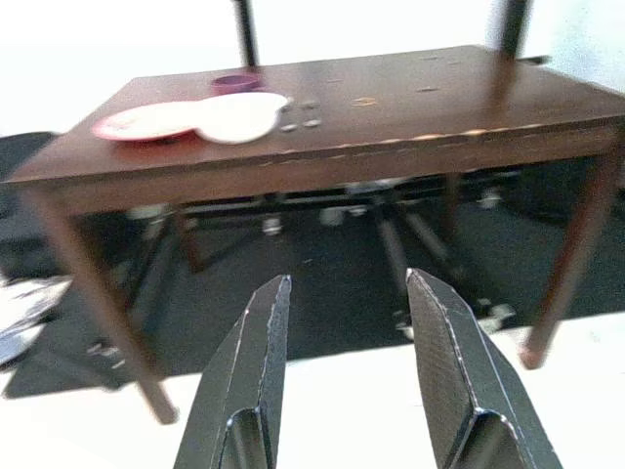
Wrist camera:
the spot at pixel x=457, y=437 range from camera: 7.2 cm
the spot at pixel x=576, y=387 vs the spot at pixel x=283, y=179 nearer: the spot at pixel x=283, y=179
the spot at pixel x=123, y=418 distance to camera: 91.7 cm
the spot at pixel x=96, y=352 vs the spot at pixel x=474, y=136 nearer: the spot at pixel x=474, y=136
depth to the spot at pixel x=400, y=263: 112.2 cm
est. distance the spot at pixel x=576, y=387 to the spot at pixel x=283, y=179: 85.8 cm
